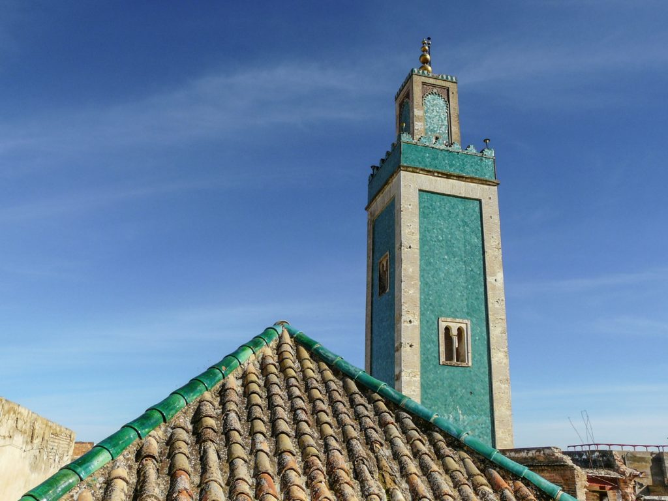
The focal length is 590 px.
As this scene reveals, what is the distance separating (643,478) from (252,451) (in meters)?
12.9

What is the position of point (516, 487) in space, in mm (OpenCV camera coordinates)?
(1135, 1477, 3656)

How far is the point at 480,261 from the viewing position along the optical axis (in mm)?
12602

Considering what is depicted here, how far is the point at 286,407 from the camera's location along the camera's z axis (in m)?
3.83

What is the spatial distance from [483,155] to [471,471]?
10741 millimetres

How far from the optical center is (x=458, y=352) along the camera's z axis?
11875 mm

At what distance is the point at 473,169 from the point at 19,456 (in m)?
10.6

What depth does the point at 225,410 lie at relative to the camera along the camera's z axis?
3609 millimetres

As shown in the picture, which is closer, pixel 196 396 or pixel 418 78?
pixel 196 396

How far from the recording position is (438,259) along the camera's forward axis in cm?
1235

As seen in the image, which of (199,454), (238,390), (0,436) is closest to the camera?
(199,454)

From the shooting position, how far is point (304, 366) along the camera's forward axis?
4.41 meters

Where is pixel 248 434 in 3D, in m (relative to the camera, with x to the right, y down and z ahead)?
(-0.50, 1.08, 3.46)

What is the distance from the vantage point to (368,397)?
14.0ft

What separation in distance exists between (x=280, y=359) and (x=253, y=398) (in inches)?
26.7

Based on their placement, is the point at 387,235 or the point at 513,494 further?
the point at 387,235

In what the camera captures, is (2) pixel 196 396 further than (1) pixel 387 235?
No

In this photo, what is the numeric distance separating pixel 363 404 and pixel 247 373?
2.77 feet

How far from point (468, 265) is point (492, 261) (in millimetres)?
552

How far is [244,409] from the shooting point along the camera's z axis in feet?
12.2

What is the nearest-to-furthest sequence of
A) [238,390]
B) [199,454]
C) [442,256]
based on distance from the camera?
[199,454], [238,390], [442,256]

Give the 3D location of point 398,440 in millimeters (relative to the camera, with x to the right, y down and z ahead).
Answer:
(415, 1216, 3754)

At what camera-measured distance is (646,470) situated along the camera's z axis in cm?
1317
